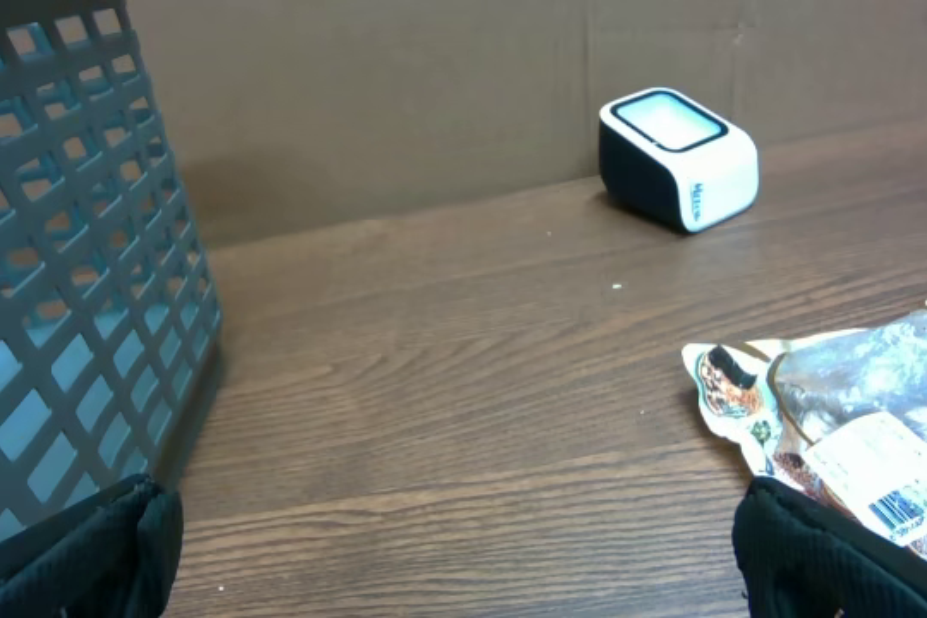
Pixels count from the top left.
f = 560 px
If the gripper moves 20 cm in the direction it points, is it still short of the black barcode, or not?
no

Relative to where the hand is now, is the black barcode left or right?
right

Vertical misalignment, gripper frame, to the black barcode: how much and which way?
down: 9.1 cm

